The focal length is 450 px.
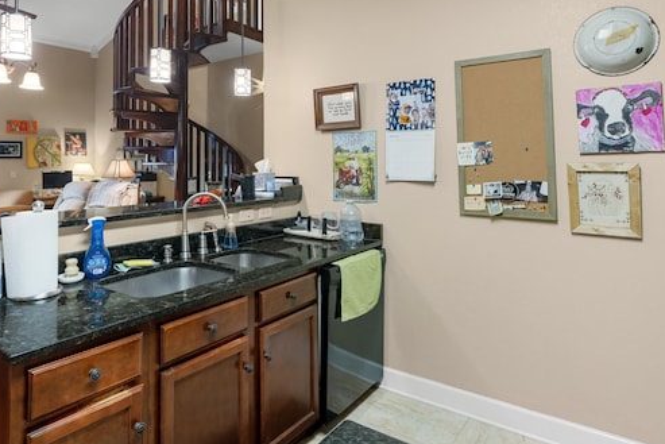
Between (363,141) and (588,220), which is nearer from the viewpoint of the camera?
(588,220)

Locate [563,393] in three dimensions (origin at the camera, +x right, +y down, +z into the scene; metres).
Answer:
(1.08, 0.81, 2.20)

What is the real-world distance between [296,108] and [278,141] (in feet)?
0.81

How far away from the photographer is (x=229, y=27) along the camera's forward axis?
178 inches

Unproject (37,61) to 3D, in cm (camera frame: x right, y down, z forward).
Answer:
(-508, -276, 758)

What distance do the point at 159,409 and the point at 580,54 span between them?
7.19 ft

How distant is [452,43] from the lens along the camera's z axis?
2377 millimetres

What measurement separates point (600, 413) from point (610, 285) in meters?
0.59

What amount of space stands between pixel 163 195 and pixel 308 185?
217 inches

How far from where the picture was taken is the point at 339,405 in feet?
7.57

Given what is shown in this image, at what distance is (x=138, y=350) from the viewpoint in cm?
133

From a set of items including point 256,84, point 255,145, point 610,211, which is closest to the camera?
point 610,211

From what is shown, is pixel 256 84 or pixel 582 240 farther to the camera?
pixel 256 84

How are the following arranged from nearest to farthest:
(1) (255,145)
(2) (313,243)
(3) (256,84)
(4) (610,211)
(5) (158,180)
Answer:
(4) (610,211)
(2) (313,243)
(3) (256,84)
(1) (255,145)
(5) (158,180)

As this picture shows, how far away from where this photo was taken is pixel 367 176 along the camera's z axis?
2692mm

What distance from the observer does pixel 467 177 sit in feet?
7.76

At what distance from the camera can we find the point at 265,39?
3.07 meters

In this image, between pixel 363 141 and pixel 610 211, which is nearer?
pixel 610 211

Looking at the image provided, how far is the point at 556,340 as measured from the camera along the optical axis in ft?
7.24

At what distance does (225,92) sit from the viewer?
21.7ft

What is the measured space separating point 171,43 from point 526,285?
4287mm

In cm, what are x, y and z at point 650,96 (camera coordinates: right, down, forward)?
(127, -50, 193)

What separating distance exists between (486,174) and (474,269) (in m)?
0.48
